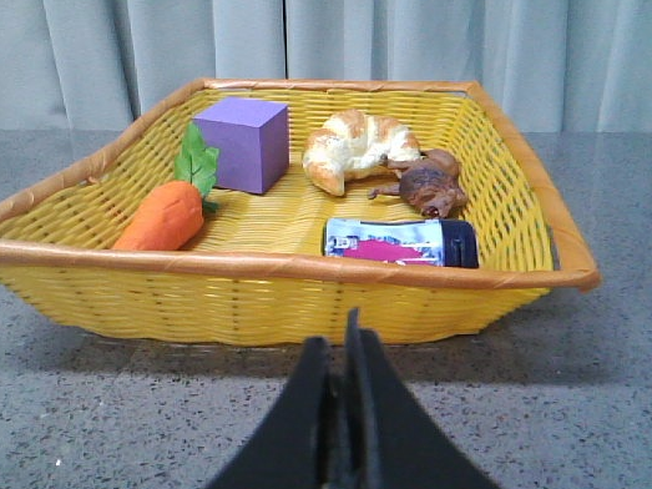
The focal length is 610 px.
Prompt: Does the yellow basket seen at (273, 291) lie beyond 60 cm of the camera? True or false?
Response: False

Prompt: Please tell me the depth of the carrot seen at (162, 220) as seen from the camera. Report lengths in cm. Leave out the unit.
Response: 38.5

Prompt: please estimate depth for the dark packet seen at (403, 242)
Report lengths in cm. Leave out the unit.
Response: 31.0

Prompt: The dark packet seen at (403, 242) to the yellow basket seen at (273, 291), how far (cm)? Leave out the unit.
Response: 7.9

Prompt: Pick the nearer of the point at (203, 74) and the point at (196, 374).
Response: point at (196, 374)

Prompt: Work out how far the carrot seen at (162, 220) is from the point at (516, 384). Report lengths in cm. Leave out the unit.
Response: 22.8

